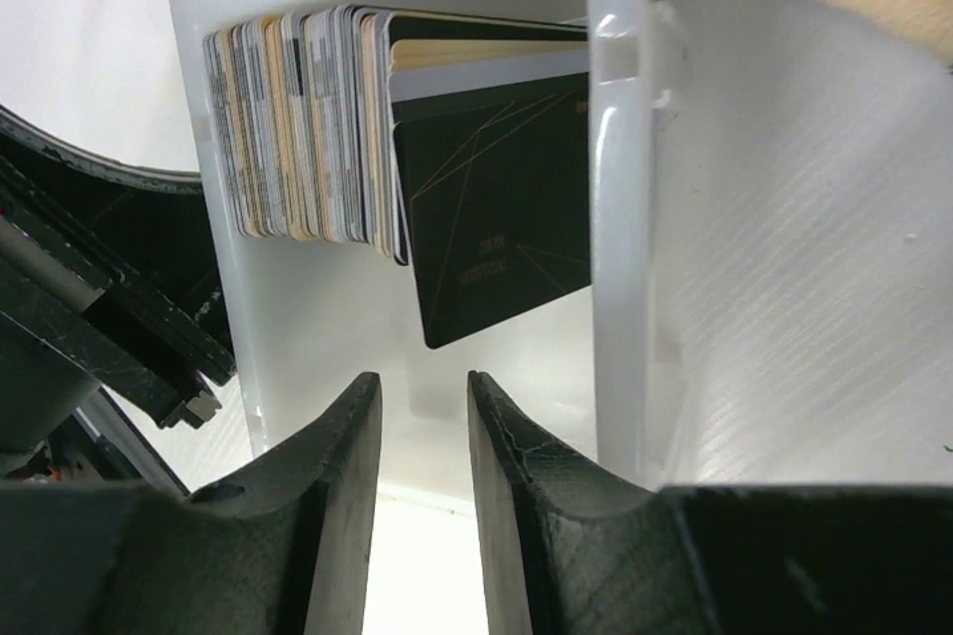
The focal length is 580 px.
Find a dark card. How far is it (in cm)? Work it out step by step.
Position in the image: (491, 157)
Edges: (487, 89), (521, 313)
Size in pixels = √((521 − 487)² + (313 − 89)²) = 227 px
Physical size ≈ 5.7 cm
Depth = focal length × physical size ÷ size in pixels = 580 × 5.7 ÷ 227 = 14.6 cm
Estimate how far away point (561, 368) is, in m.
0.209
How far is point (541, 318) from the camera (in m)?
0.207
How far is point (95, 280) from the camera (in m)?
0.146
